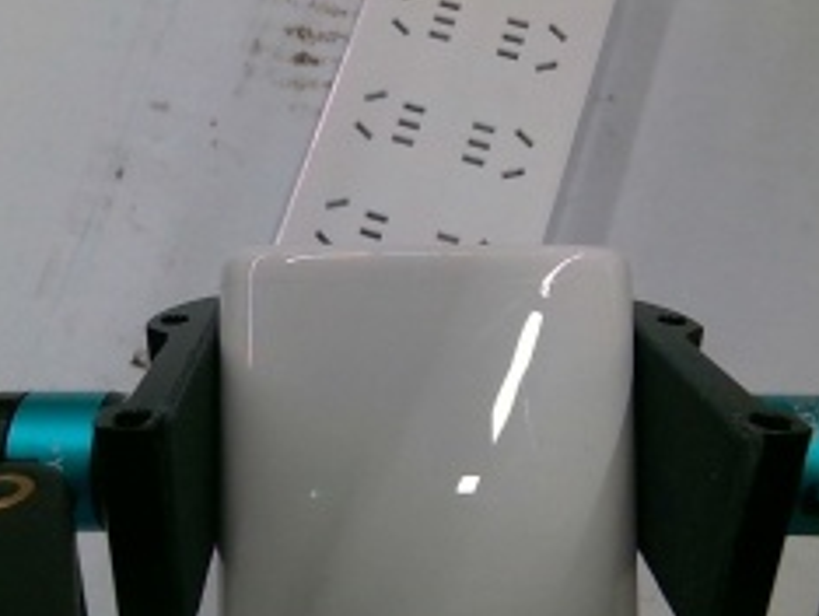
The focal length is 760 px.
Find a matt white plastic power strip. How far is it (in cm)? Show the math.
Pixel: (481, 85)
Opposite edges: (348, 52), (575, 122)
Size in the image = √((575 - 348)² + (122 - 52)²) = 238 px
True size ≈ 8.3 cm
Distance from the camera = focal length · true size / size in the image = 760 · 8.3 / 238 = 26.5 cm
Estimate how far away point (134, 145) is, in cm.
30.0
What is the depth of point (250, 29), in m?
0.306
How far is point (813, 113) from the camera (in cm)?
28.6
